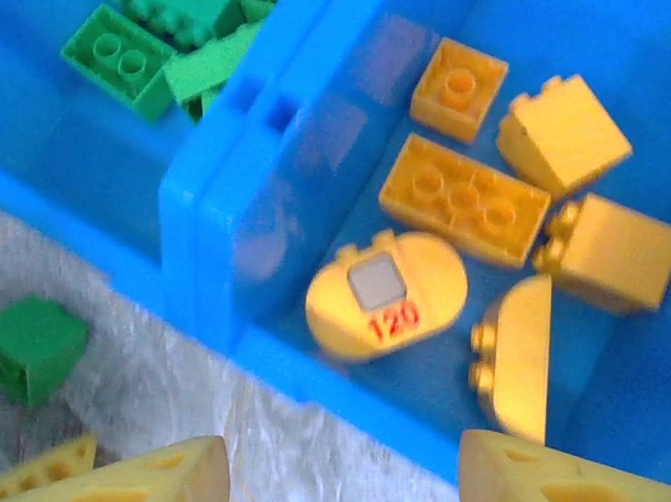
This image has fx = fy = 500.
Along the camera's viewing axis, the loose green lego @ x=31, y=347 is 8 inches out.
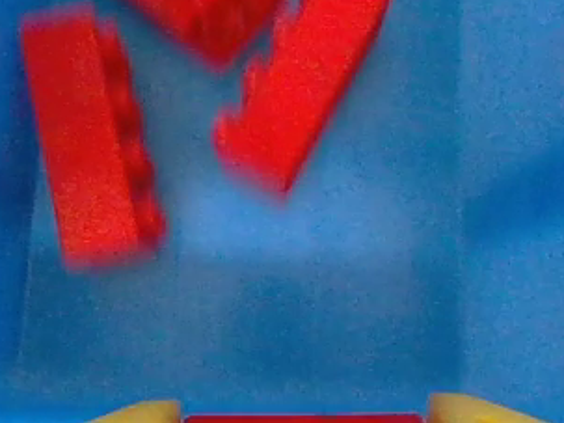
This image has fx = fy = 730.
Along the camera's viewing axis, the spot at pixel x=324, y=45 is 7 inches out.
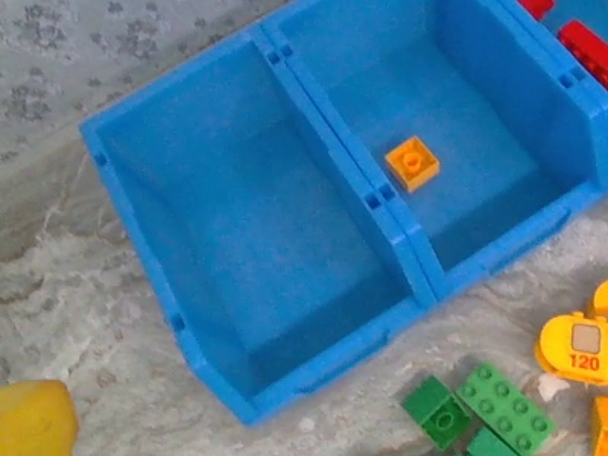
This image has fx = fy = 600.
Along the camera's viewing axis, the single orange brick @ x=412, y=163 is 19 inches out.
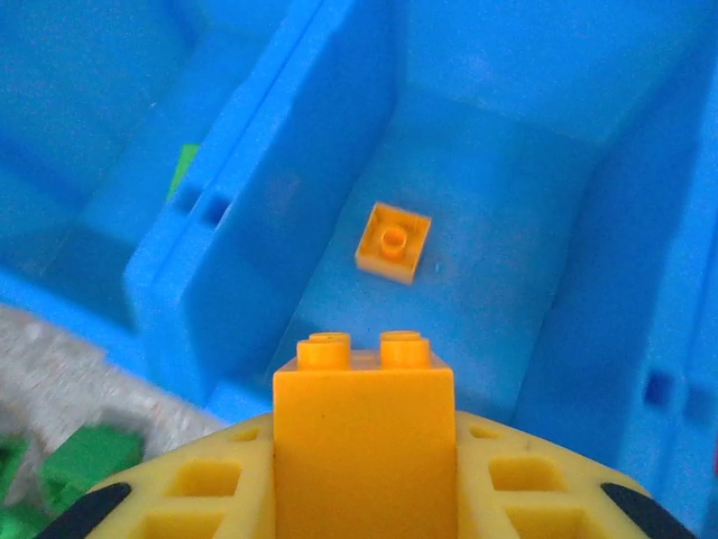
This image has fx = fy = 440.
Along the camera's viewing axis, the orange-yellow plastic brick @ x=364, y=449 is 3 inches out.
